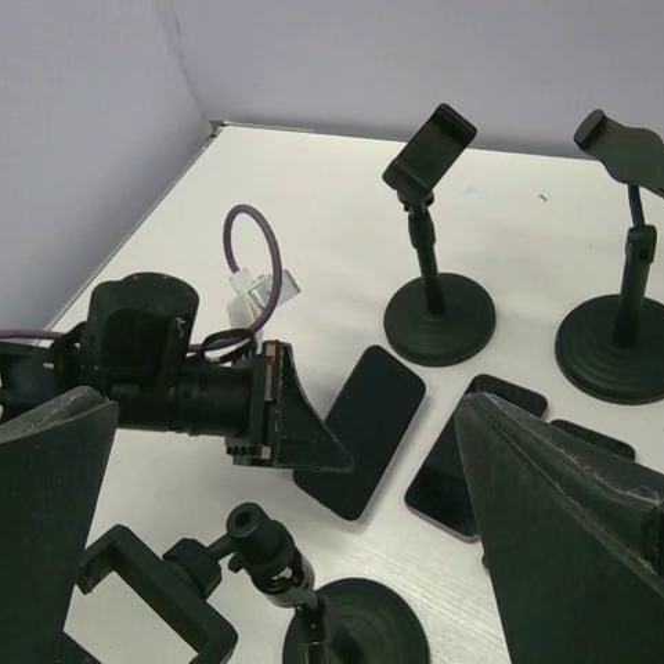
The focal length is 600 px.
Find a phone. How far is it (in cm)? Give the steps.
Pixel: (361, 430)
Endpoints: (322, 503), (402, 362)
Size in pixels = √((402 − 322)² + (503 − 362)²) = 162 px
True size ≈ 14.8 cm
Distance = focal length × true size / size in pixels = 600 × 14.8 / 162 = 54.8 cm
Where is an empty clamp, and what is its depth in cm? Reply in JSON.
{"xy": [155, 599], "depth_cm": 24.8}
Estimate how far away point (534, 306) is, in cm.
59.3
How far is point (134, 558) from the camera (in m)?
0.247
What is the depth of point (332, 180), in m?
0.810
